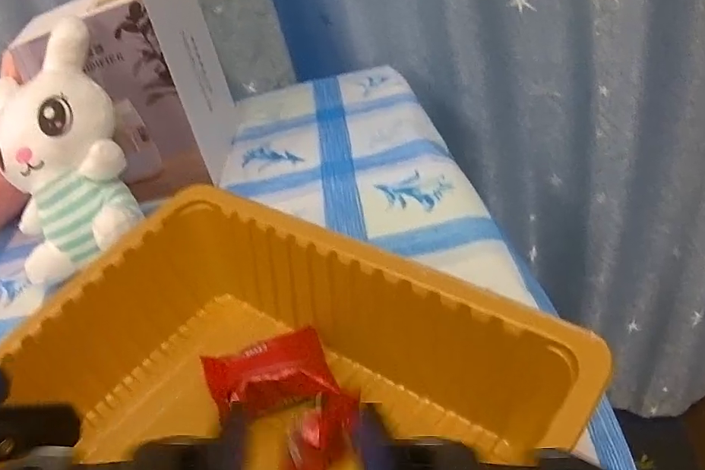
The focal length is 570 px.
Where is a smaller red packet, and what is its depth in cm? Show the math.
Position in the image: (275, 373)
Edges: (209, 392), (325, 359)
Apparent span = sqrt((325 - 209)**2 + (392 - 359)**2) = 121 px
Real span ~ 6.2 cm
Depth = focal length * real span / apparent span = 570 * 6.2 / 121 = 29.2 cm
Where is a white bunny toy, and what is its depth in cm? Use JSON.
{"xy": [56, 150], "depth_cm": 38.3}
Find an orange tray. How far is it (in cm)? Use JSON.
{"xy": [216, 273], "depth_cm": 36.8}
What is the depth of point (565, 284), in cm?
74.3
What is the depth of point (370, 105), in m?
0.543
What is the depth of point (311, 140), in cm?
51.5
